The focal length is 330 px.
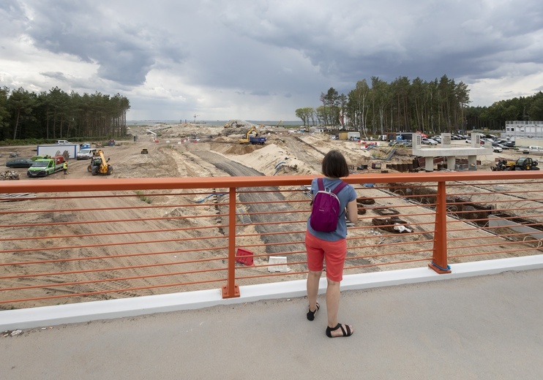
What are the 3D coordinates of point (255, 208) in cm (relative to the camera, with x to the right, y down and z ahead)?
(-91, 107, 1878)

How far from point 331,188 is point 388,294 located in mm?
1238

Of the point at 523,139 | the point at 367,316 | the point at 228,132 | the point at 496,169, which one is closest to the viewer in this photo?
the point at 367,316

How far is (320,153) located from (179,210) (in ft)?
95.0

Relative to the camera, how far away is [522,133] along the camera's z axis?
186 feet

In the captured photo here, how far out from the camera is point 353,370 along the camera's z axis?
1928mm

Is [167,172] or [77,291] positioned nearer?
[77,291]

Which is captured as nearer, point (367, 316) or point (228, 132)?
point (367, 316)

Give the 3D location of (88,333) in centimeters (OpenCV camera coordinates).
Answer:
(-125, 99, 224)

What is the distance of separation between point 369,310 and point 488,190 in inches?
994

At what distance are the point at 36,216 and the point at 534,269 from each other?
19141mm

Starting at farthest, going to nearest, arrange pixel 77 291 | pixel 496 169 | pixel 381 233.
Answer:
pixel 496 169
pixel 381 233
pixel 77 291

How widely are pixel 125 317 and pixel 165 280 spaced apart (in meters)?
8.21

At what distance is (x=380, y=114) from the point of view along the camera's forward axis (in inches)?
2798

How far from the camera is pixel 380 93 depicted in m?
70.1

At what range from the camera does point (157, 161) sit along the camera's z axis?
114 ft

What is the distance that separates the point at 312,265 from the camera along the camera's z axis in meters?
2.30

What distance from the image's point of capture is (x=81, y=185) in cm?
230

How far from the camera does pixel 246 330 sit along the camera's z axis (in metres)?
2.28

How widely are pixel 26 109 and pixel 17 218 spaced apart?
52.4 m

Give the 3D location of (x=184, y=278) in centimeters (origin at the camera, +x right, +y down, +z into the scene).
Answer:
(-274, 279, 1031)

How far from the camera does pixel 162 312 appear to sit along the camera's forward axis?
2494 mm
